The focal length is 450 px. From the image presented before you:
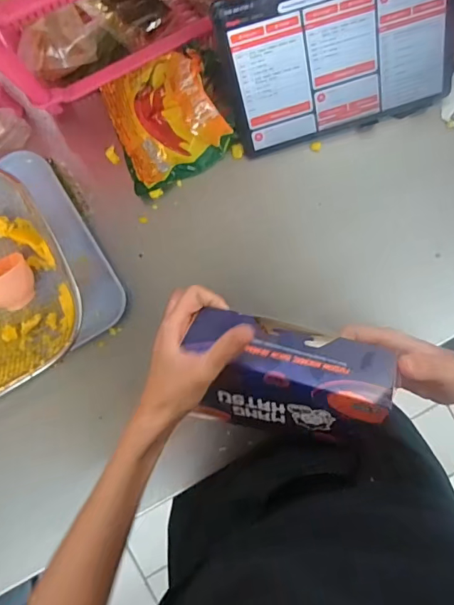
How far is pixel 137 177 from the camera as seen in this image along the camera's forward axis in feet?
1.628

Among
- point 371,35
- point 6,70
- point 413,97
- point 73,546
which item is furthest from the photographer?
point 413,97

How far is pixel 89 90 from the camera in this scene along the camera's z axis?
1.568ft

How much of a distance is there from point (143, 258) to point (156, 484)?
0.267 metres

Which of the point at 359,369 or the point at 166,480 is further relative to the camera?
the point at 166,480

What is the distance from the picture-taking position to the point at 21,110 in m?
0.506

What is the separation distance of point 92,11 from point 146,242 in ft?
0.891

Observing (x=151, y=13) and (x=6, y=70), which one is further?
(x=151, y=13)

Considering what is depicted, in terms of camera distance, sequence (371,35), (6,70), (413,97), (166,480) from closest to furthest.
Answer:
1. (6,70)
2. (371,35)
3. (413,97)
4. (166,480)

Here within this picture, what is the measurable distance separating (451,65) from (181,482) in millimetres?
581

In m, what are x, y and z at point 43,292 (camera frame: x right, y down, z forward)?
(-0.197, -0.012, 0.496)

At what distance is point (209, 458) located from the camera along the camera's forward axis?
0.583 metres

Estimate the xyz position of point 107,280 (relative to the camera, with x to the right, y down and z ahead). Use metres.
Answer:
(-0.128, -0.026, 0.492)

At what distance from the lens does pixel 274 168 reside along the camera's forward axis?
20.38 inches

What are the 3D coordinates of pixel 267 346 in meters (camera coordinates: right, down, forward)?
(0.035, 0.036, 0.381)

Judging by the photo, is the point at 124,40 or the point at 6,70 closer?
the point at 6,70

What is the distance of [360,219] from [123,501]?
404 mm

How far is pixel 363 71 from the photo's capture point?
46.5 cm

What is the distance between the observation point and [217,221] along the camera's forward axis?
533 millimetres

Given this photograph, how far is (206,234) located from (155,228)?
61 mm

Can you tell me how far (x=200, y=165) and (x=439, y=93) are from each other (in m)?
0.292

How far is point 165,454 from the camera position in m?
0.572

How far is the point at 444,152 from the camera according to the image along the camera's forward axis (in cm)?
52.6
